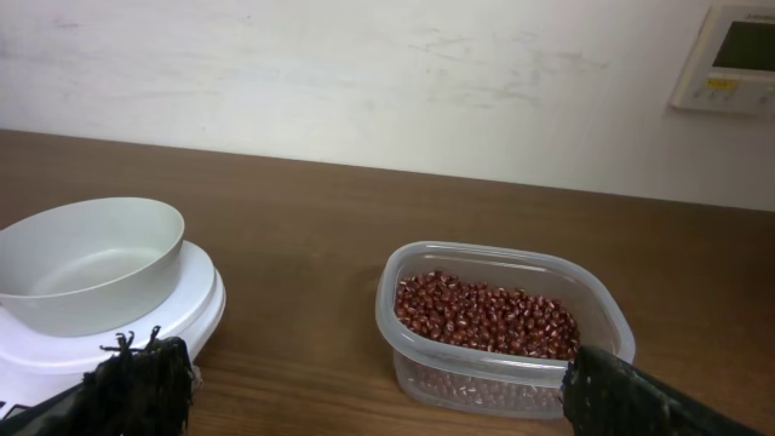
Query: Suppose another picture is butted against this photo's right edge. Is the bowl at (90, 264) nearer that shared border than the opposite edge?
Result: no
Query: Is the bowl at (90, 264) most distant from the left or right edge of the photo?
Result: right
